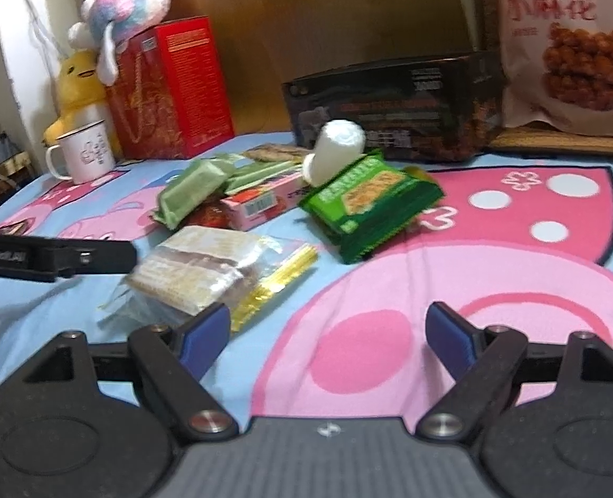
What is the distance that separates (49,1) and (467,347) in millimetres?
1081

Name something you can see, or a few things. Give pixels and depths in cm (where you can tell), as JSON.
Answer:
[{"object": "clear-wrapped cracker pack", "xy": [201, 268]}, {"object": "cartoon bedsheet", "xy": [521, 257], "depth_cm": 18.7}]

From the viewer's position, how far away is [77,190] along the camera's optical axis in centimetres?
53.3

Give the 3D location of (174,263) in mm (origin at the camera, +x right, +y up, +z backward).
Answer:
(-73, -9, -209)

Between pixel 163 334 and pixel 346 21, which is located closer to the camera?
pixel 163 334

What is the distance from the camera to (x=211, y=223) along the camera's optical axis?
29.2 cm

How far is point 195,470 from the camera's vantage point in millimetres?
48

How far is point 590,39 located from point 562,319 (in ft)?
0.93

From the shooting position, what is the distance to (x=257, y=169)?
12.00 inches

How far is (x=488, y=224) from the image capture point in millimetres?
222

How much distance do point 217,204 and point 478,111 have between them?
9.16 inches

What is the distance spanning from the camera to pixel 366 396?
0.478ft

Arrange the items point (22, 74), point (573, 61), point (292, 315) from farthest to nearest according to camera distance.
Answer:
point (22, 74)
point (573, 61)
point (292, 315)

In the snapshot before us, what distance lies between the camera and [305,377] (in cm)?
16.1

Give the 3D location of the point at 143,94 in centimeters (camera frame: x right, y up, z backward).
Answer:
(-24.5, 22.3, -51.6)

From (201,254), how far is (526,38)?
35.5 cm

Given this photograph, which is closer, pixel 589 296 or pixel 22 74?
pixel 589 296

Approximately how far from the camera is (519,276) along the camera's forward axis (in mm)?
175
